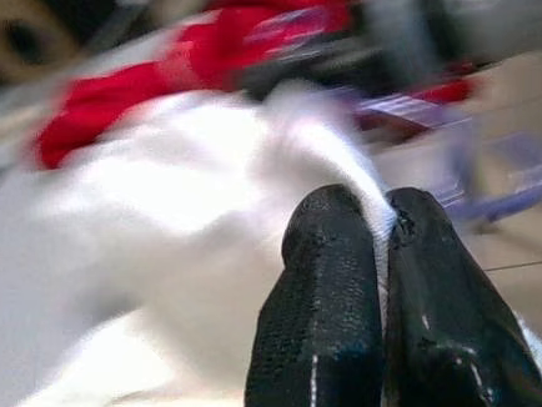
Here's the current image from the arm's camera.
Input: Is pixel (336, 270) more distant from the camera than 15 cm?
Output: no
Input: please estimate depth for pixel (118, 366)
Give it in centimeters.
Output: 30.7 cm
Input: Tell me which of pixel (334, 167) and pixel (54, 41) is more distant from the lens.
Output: pixel (54, 41)
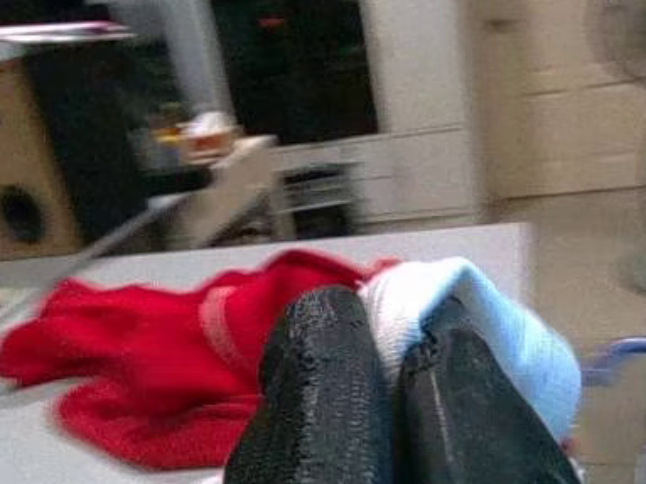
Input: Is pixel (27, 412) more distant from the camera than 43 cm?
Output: yes
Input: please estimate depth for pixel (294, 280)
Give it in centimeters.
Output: 62.1 cm
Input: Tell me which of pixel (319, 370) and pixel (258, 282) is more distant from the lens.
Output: pixel (258, 282)
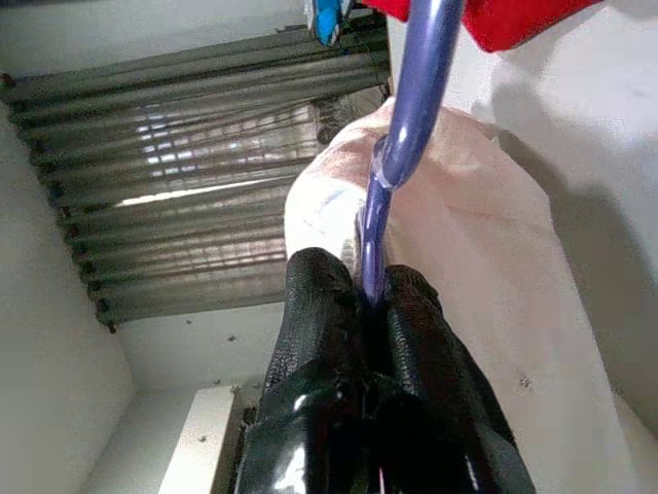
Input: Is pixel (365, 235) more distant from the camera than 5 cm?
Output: yes
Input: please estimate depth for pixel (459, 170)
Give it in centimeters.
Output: 17.9 cm
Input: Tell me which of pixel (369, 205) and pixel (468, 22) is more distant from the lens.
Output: pixel (468, 22)
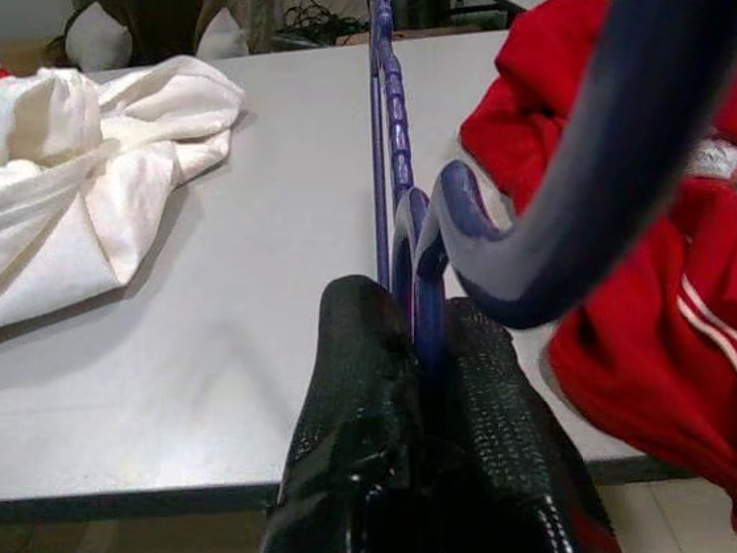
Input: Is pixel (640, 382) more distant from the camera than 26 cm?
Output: no
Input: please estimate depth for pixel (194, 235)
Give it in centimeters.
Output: 33.9 cm
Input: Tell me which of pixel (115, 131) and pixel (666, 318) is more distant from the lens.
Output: pixel (115, 131)
